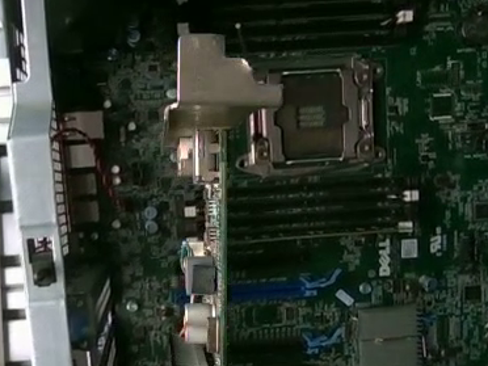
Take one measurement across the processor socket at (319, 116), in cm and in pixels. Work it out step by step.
True size ~ 8.2 cm
Opposite edges: (251, 124), (371, 110)
Apparent size = sqrt((371 - 251)**2 + (124 - 110)**2) = 121 px
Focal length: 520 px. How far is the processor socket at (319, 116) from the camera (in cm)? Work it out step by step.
Depth = focal length * true size / apparent size = 520 * 8.2 / 121 = 35.2 cm
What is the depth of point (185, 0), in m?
0.322
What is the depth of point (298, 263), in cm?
36.0
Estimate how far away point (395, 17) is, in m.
0.330
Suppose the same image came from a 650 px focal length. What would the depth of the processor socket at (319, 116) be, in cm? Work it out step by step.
Depth = focal length * true size / apparent size = 650 * 8.2 / 121 = 44.0 cm
